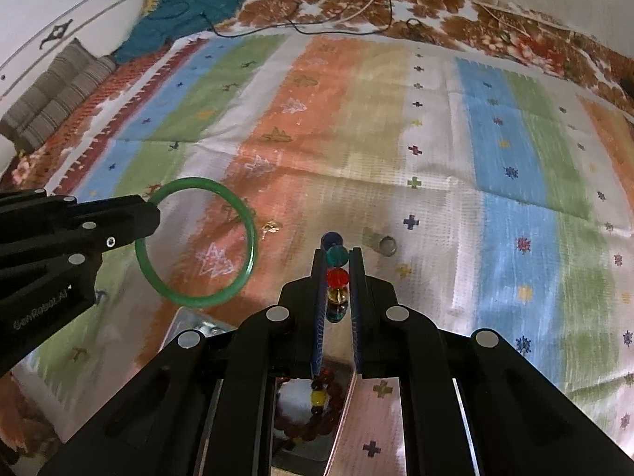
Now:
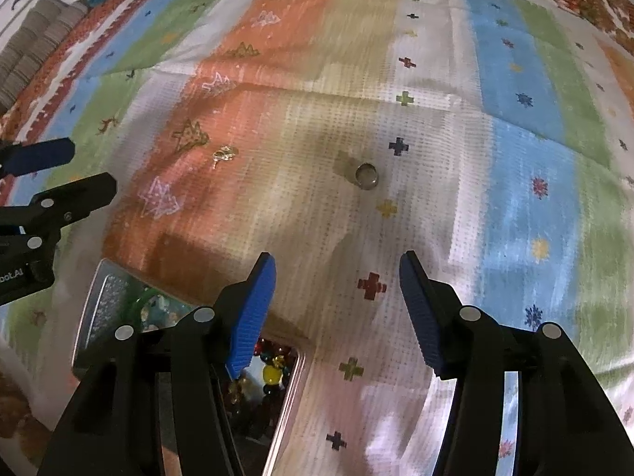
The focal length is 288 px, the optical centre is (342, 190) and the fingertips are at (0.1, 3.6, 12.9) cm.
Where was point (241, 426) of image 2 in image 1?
[289, 444]
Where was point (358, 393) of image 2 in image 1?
[388, 407]
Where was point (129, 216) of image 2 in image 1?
[188, 274]
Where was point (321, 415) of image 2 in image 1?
[358, 429]
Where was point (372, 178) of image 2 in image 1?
[392, 247]
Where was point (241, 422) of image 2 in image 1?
[285, 442]
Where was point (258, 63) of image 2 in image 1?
[293, 149]
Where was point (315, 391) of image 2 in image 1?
[353, 410]
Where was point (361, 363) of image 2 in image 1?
[390, 383]
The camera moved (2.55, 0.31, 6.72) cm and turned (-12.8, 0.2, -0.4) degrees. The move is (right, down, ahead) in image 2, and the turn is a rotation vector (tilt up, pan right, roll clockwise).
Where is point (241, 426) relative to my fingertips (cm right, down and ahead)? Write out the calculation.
Match in image 1: (289, 444)
Lens distortion: too large to triangulate
Depth by eye: about 13.9 cm
Right of the camera: about -6.9 cm
Down from the camera: about 16.2 cm
From the fingertips = (right, down, depth) - fingertips = (-6.9, 16.2, 13.9) - (0.1, 3.6, 12.9) = (-7.0, 12.6, 1.0) cm
Would the fingertips close on that exact spot? no
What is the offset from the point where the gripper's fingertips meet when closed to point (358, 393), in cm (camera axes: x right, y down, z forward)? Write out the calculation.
Match in image 1: (388, 407)
Lens distortion: too large to triangulate
Depth by eye: about 14.9 cm
Right of the camera: about 1.0 cm
Down from the camera: about 12.8 cm
From the fingertips = (right, down, depth) - fingertips = (1.0, 12.8, 14.9) - (0.1, 3.6, 12.9) = (0.9, 9.2, 2.0) cm
Would the fingertips close on that exact spot? no
